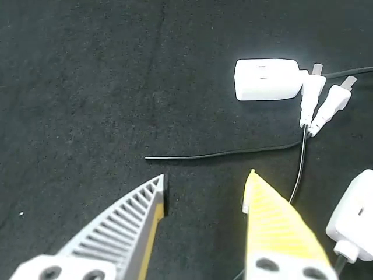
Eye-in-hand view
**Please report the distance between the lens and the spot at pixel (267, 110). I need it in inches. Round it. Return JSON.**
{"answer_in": 8}

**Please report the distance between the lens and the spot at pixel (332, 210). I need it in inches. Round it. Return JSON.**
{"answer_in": 7}

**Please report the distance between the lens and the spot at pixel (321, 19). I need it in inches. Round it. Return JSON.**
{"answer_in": 10}

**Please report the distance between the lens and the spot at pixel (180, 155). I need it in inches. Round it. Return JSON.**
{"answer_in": 8}

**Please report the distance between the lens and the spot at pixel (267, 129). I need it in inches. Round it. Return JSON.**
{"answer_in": 8}

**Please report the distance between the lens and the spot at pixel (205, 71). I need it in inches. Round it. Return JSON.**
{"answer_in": 9}

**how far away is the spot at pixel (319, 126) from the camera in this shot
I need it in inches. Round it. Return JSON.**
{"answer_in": 8}

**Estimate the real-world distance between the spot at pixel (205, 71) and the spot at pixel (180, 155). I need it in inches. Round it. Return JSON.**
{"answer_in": 3}

